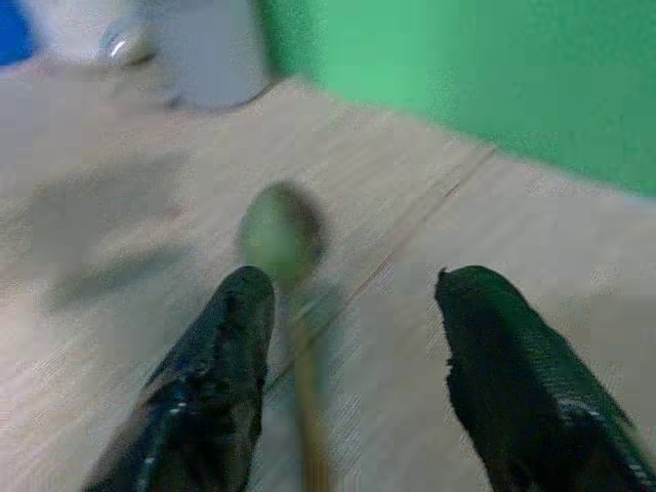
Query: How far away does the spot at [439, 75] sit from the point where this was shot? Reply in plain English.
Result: The camera's distance to the spot at [439, 75] comes out to 9.2 inches.
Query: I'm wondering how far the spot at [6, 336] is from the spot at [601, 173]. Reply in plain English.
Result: Going straight from the spot at [601, 173] to the spot at [6, 336] covers 11.5 inches.
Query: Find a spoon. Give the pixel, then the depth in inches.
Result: [282, 235], 8.0 inches
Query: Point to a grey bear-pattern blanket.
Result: I'd need a view that shows the grey bear-pattern blanket, and this one doesn't.
